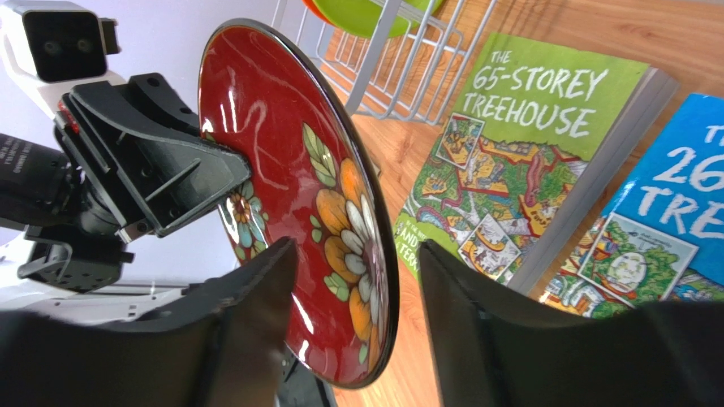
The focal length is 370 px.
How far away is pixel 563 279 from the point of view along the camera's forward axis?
205 mm

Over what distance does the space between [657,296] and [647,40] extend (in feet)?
0.472

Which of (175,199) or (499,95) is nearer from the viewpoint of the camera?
(175,199)

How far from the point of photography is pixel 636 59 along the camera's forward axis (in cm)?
21.0

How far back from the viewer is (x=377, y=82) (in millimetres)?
458

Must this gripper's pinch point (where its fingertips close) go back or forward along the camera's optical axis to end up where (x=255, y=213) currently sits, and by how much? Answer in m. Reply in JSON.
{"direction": "forward", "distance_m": 0.050}

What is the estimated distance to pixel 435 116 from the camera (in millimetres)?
353

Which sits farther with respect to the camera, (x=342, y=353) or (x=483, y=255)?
(x=483, y=255)

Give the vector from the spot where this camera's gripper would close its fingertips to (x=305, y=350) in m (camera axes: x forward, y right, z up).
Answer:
(0.028, -0.025, -0.056)

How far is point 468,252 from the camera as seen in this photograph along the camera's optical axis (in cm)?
26.2

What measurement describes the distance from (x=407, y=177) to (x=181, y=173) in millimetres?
229

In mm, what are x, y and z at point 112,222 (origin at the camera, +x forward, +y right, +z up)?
(268, -181, -15)

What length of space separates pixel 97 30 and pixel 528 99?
0.285 metres

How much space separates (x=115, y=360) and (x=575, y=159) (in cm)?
22.4

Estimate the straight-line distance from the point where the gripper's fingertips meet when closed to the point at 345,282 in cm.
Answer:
1.6

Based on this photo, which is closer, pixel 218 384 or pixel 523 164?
pixel 218 384

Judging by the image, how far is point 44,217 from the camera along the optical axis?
0.261 metres

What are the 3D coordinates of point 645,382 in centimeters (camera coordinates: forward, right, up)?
(3.5, 2.8, -1.8)

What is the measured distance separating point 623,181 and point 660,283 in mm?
57

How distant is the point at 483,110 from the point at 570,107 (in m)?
0.069

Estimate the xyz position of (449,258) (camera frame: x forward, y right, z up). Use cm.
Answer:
(11.6, 2.9, -1.8)

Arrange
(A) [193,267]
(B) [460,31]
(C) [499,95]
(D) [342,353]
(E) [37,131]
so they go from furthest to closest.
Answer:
(A) [193,267], (E) [37,131], (B) [460,31], (C) [499,95], (D) [342,353]

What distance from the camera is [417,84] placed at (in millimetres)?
387

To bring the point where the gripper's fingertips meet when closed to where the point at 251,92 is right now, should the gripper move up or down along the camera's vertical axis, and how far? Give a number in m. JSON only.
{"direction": "up", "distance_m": 0.066}

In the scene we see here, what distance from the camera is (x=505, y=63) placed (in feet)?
0.850

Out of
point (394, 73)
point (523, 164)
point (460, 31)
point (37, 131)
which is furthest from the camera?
point (37, 131)

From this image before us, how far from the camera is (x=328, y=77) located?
0.572 meters
